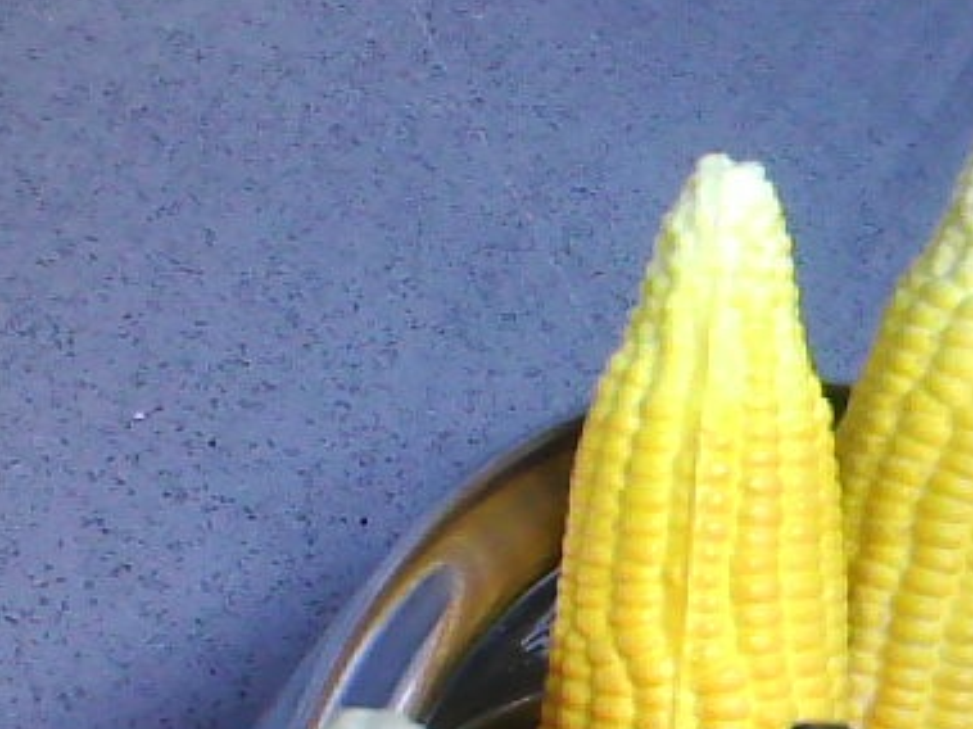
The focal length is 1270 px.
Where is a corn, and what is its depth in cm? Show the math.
Location: (702, 594)
Endpoints: (550, 655), (845, 665)
Size in pixels = sqrt((845 - 550)**2 + (665 - 655)**2) = 295 px
True size ~ 4.6 cm
Depth = focal length * true size / size in pixels = 1270 * 4.6 / 295 = 19.8 cm
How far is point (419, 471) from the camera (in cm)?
37.8
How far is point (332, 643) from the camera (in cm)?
18.2
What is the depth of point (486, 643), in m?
0.203
